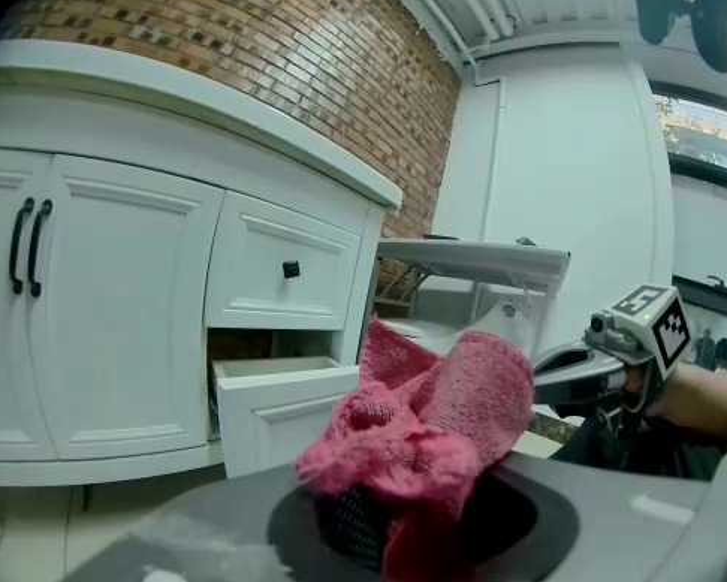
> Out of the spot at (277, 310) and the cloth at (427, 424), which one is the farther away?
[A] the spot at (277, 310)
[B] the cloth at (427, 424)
A
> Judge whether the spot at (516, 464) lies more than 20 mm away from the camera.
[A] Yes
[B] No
A
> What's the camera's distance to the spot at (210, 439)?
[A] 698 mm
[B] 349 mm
B
